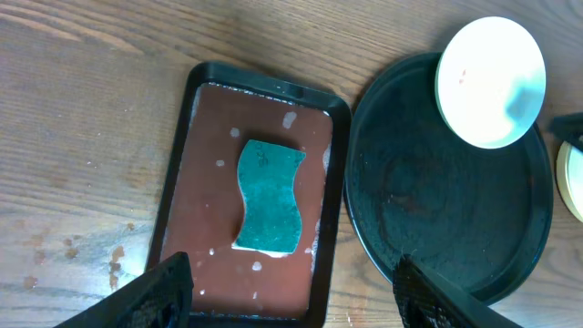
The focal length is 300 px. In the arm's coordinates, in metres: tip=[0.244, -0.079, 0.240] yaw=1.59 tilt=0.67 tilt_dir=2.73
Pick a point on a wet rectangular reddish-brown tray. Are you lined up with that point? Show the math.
Wet rectangular reddish-brown tray: pixel (209, 155)
Spot straight below the gripper: (223, 224)
Gap right in the image ≈ -0.019 m
Gap up in the image ≈ 0.076 m
Image right, in the arm's axes = (cos(yaw), sin(yaw)) = (cos(1.59), sin(1.59)) = (-0.019, 1.000)
Image up, in the arm's axes = (-sin(yaw), cos(yaw)) = (-1.000, -0.019)
Move = gap right · image right + gap up · image up = -0.019 · (-0.019, 1.000) + 0.076 · (-1.000, -0.019) = (-0.076, -0.020) m
Target = tip + move = (0.244, -0.079) + (-0.076, -0.020) = (0.168, -0.099) m
Distance to move = √((-0.076)² + (-0.020)²) = 0.079 m
Lined up (within 0.02 m)? 0.079 ≥ 0.02, so no
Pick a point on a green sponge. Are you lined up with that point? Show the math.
Green sponge: pixel (268, 196)
Spot straight below the gripper: (223, 224)
Gap right in the image ≈ 0.045 m
Gap up in the image ≈ 0.030 m
Image right, in the arm's axes = (cos(yaw), sin(yaw)) = (cos(1.59), sin(1.59)) = (-0.019, 1.000)
Image up, in the arm's axes = (-sin(yaw), cos(yaw)) = (-1.000, -0.019)
Move = gap right · image right + gap up · image up = 0.045 · (-0.019, 1.000) + 0.030 · (-1.000, -0.019) = (-0.031, 0.044) m
Target = tip + move = (0.244, -0.079) + (-0.031, 0.044) = (0.213, -0.035) m
Distance to move = √((-0.031)² + 0.044²) = 0.054 m
Lined up (within 0.02 m)? 0.054 ≥ 0.02, so no
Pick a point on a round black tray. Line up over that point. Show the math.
Round black tray: pixel (438, 200)
Spot straight below the gripper: (223, 224)
Gap right in the image ≈ 0.296 m
Gap up in the image ≈ 0.028 m
Image right, in the arm's axes = (cos(yaw), sin(yaw)) = (cos(1.59), sin(1.59)) = (-0.019, 1.000)
Image up, in the arm's axes = (-sin(yaw), cos(yaw)) = (-1.000, -0.019)
Move = gap right · image right + gap up · image up = 0.296 · (-0.019, 1.000) + 0.028 · (-1.000, -0.019) = (-0.034, 0.295) m
Target = tip + move = (0.244, -0.079) + (-0.034, 0.295) = (0.210, 0.216) m
Distance to move = √((-0.034)² + 0.295²) = 0.297 m
Lined up to begin with (within 0.02 m)? 0.297 ≥ 0.02, so no
